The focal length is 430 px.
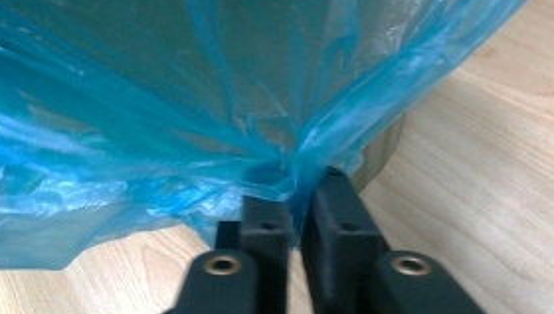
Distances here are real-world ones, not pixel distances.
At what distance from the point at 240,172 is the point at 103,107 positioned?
0.034m

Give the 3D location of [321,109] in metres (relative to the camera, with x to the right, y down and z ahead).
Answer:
(0.010, -0.011, 0.099)

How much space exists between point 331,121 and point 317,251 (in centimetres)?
3.0

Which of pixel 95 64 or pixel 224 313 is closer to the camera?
pixel 224 313

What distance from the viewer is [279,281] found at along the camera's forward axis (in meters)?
0.078

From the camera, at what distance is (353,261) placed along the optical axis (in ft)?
0.254

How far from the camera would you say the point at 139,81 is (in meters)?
0.091

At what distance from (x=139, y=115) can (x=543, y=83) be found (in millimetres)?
230

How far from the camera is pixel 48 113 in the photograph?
0.093 m

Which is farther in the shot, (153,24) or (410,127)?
(410,127)

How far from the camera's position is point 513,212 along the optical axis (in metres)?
0.212

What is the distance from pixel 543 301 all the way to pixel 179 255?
0.177 metres

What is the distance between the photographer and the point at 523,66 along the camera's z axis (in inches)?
9.88

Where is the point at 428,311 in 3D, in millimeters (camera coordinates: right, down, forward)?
(21, 22, 61)

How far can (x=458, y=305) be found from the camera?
6.2 cm

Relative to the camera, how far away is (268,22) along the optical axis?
0.091m

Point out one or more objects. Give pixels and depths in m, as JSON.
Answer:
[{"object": "bag", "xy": [127, 111], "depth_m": 0.094}]

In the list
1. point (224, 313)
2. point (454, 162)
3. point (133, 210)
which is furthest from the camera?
point (454, 162)
